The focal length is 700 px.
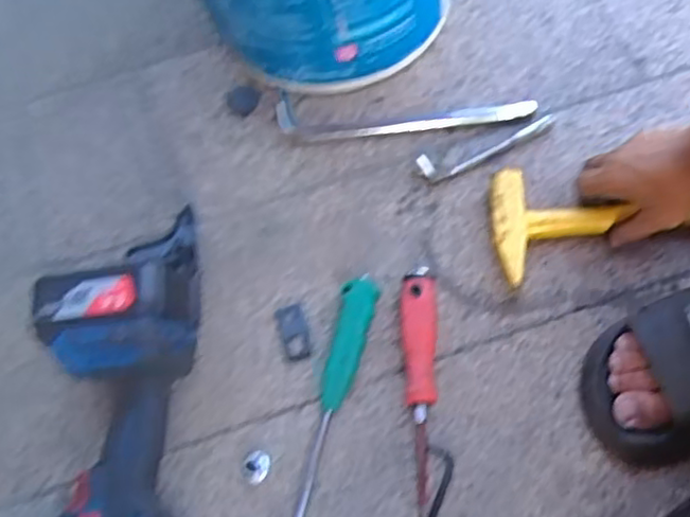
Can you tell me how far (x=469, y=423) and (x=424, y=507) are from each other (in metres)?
0.075

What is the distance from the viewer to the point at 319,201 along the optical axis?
669 millimetres

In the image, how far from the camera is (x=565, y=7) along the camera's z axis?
709 millimetres

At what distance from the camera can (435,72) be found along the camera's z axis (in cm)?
70.7

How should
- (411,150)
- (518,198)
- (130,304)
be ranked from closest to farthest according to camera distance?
(130,304), (518,198), (411,150)

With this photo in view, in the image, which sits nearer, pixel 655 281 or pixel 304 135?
pixel 655 281

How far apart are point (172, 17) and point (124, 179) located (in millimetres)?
193

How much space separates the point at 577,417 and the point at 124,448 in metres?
0.350

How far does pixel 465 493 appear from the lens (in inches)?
21.14

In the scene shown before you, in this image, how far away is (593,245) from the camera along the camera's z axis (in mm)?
595

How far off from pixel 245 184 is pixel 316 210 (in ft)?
0.249

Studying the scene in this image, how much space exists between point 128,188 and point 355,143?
22.0 cm

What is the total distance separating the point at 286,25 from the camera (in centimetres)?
62.8

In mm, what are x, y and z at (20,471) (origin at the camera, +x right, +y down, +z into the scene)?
(-261, 176, 616)

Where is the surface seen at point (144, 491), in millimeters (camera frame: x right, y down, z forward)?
(-145, 172, 538)

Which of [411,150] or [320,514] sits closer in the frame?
[320,514]

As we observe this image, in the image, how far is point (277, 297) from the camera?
635 millimetres

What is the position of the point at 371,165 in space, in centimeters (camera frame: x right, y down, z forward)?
(2.7, -8.9, 68.0)

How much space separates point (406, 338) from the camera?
22.57 inches

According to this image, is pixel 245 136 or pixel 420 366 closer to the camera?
pixel 420 366

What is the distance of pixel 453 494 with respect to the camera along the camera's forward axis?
21.18 inches

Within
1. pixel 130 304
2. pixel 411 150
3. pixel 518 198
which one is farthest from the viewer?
pixel 411 150

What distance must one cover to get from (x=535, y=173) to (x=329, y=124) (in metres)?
0.205
